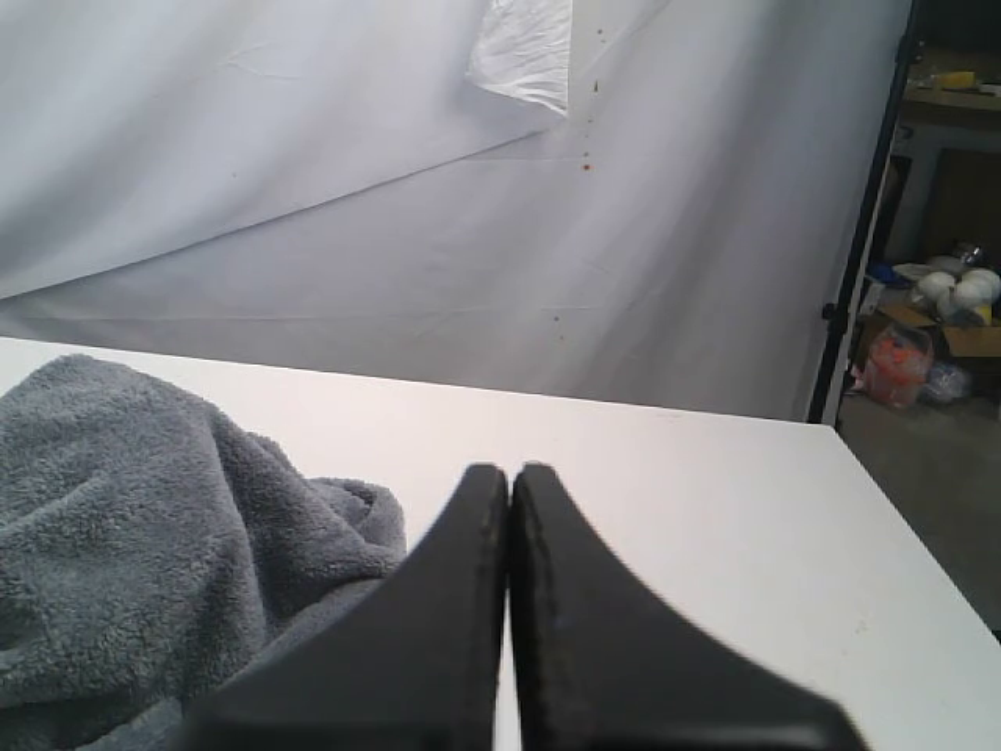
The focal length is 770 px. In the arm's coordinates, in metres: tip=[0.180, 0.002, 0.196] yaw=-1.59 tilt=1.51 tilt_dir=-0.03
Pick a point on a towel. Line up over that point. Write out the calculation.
Towel: at (141, 517)
Spot straight below the gripper: below the image
Error right in the image ~ -0.137 m
Error up in the image ~ 0.176 m
Image right, in the arm's axes = (cos(yaw), sin(yaw)) = (cos(-1.59), sin(-1.59)) = (-0.019, -1.000)
Image up, in the arm's axes = (-sin(yaw), cos(yaw)) = (1.000, -0.019)
Move = error right * image right + error up * image up = -0.137 * (-0.019, -1.000) + 0.176 * (1.000, -0.019) = (0.179, 0.134) m
Target = tip + move = (0.180, 0.002) + (0.179, 0.134) = (0.359, 0.136) m
Length of the move = sqrt(0.179**2 + 0.134**2) = 0.224 m
Lined up already (within 0.02 m)? 0.224 >= 0.02, so no
